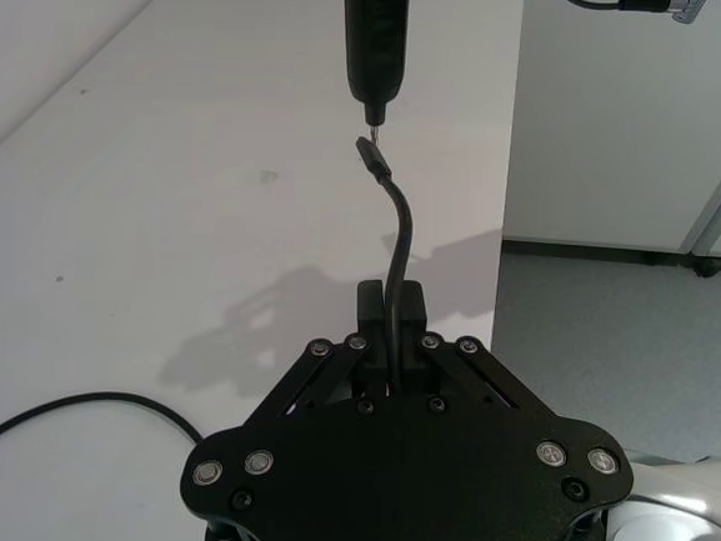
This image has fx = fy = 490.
(1) Range to pixel (546,296) in m? Format: JSON
Solution: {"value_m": 1.176}
(2) Which is at less depth: pixel (635,364) or pixel (115,444)? Format: JSON
Solution: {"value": "pixel (115,444)"}
(3) is pixel (284,334) behind pixel (549,280) depth-wise
Format: JSON
Solution: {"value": false}
(4) Is pixel (103,131) or pixel (467,325) the nearer one? Format: JSON
Solution: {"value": "pixel (467,325)"}
(5) Measure the straight-line distance from pixel (546,296) to pixel (549,280). In m, please. Format: JSON
Solution: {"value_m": 0.057}
